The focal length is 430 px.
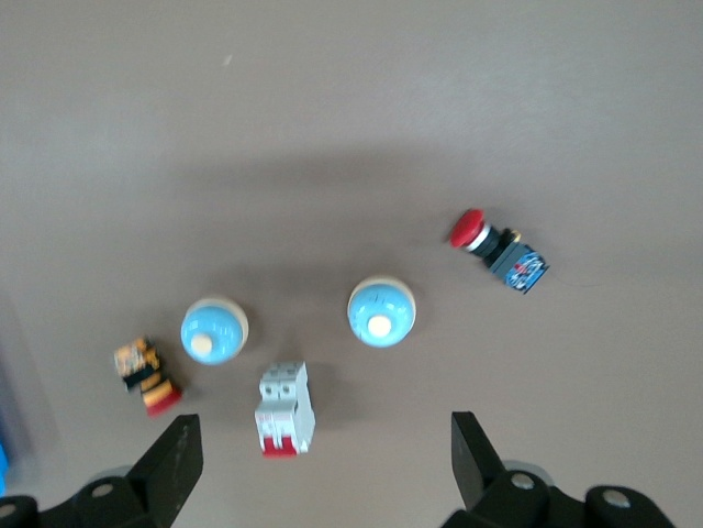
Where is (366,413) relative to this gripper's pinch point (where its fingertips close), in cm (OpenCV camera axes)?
(2.4, 9.5, 28.2)

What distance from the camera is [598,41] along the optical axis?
326 mm

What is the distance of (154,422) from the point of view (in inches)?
18.96

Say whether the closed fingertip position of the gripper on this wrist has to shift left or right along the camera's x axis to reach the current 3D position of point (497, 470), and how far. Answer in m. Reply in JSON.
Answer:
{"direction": "right", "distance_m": 0.049}

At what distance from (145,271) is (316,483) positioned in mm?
299

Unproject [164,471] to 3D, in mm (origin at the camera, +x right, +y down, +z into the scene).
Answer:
(-54, 58, 120)

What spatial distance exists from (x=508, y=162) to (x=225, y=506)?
493 millimetres

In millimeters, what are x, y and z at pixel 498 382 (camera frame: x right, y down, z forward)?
(142, 115, 418)

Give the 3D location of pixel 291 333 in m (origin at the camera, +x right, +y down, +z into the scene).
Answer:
(-0.063, 0.069, 0.431)

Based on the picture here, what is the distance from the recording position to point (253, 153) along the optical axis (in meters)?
0.383

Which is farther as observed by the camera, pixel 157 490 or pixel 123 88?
pixel 123 88

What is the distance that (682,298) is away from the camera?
0.373m

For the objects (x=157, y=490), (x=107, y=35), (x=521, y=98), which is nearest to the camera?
(x=157, y=490)

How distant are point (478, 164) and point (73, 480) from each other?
1.951 feet

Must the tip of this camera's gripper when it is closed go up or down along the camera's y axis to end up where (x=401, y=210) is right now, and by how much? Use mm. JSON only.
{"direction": "up", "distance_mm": 109}

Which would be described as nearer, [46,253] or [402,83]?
[402,83]

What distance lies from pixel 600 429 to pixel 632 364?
0.075 metres

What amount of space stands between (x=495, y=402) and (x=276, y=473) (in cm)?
25.8

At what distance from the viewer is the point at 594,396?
1.344 ft

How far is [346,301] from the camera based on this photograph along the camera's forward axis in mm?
413

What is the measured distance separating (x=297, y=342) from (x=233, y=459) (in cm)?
17.1

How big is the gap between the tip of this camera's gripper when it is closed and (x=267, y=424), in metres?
0.248

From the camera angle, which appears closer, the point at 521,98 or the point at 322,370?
the point at 521,98

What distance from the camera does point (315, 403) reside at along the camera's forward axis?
44.9cm

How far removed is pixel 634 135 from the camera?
34.1 centimetres

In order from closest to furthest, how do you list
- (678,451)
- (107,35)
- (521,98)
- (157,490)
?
(157,490) < (521,98) < (107,35) < (678,451)

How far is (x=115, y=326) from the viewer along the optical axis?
17.74 inches
